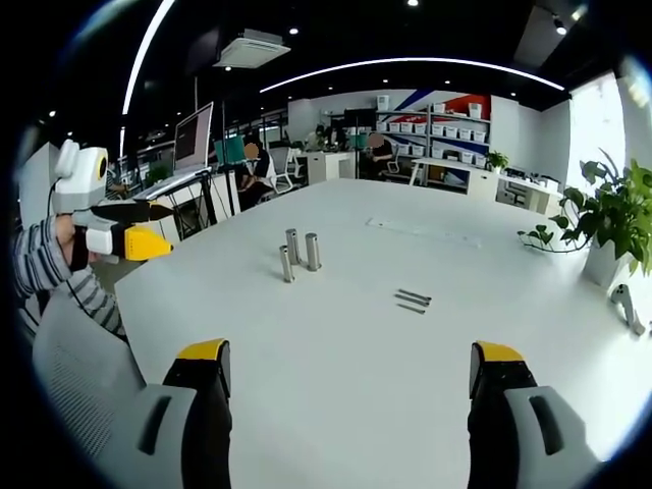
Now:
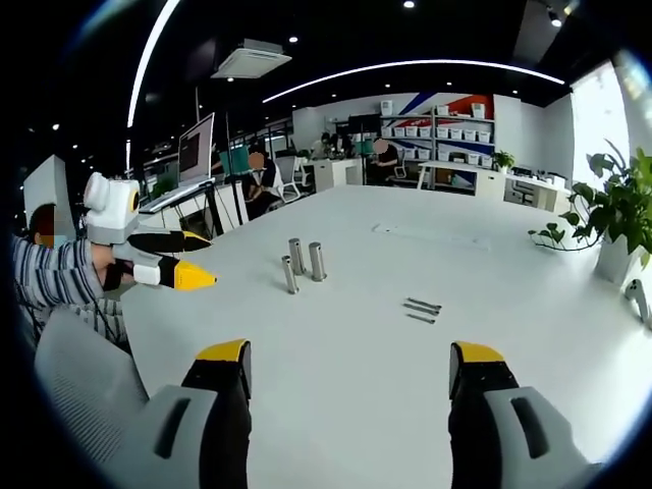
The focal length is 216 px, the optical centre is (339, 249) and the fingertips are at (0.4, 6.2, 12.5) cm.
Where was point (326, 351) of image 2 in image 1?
[321, 340]
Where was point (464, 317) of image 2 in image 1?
[455, 311]
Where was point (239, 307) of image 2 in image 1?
[235, 296]
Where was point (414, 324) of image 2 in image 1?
[405, 315]
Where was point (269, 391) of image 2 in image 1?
[262, 384]
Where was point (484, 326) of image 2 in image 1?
[473, 320]
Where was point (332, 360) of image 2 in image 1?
[327, 347]
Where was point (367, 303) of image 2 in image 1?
[360, 293]
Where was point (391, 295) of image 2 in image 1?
[383, 288]
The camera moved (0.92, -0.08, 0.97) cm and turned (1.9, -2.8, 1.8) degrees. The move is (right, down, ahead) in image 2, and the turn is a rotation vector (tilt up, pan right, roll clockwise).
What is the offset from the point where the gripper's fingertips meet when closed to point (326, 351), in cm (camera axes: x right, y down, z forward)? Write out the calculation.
Same point in image 1: (321, 340)
Lens distortion: small
Without the rotation = (321, 340) rotated by (-1.9, 2.8, -1.8) degrees = (334, 349)
Disparity in x = 334 - 326 = 8 px, too small to triangulate
Depth by eye ≈ 22.9 cm
Right of the camera ≈ -1.5 cm
Down from the camera ≈ 11.8 cm
From the fingertips = (right, down, depth) - fingertips = (-1.5, 11.8, 22.9) - (0.4, 6.2, 12.5) = (-1.9, 5.6, 10.4) cm
Would the fingertips close on that exact spot? no
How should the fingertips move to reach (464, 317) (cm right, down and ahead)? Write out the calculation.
Same point in image 1: (455, 311)
Lens distortion: too large to triangulate
Depth by eye ≈ 25.0 cm
Right of the camera ≈ 17.0 cm
Down from the camera ≈ 9.3 cm
From the fingertips = (right, down, depth) - fingertips = (17.0, 9.3, 25.0) - (0.4, 6.2, 12.5) = (16.6, 3.1, 12.5) cm
Would the fingertips close on that exact spot? no
